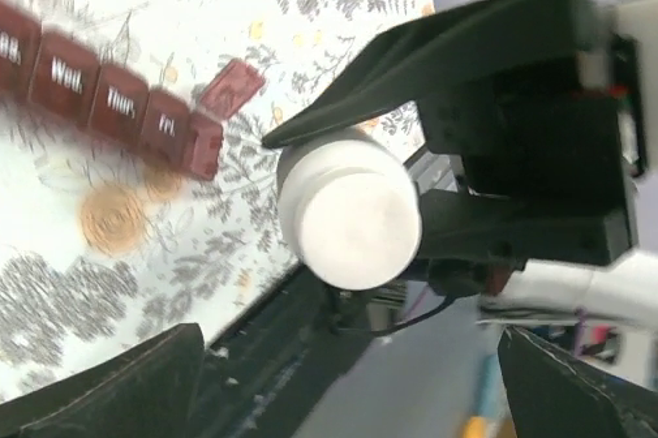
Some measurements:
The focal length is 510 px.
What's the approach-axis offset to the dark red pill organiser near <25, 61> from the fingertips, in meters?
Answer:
Around 0.134 meters.
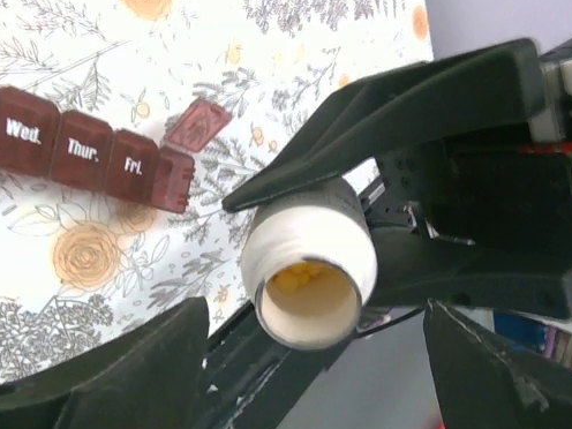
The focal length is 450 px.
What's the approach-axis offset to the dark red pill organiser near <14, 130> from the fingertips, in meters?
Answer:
Around 0.100 meters.
